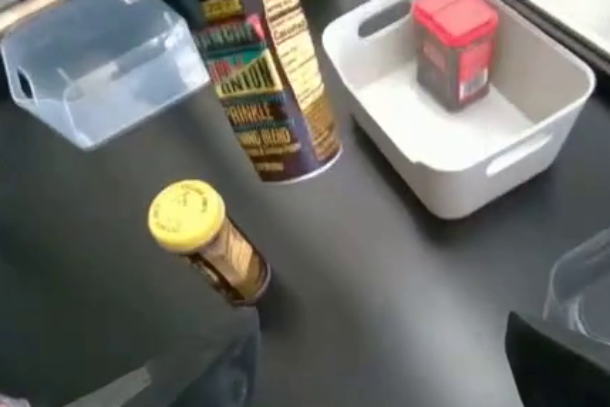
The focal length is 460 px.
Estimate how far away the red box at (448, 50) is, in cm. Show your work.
True size ≈ 6.7 cm
Endpoints: (417, 50), (494, 50)
Apparent size = 494 - 417 = 77 px
Distance from the camera = focal length * true size / apparent size = 460 * 6.7 / 77 = 40.0 cm
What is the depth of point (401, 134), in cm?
43.9
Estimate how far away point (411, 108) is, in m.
0.452
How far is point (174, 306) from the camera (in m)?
0.403
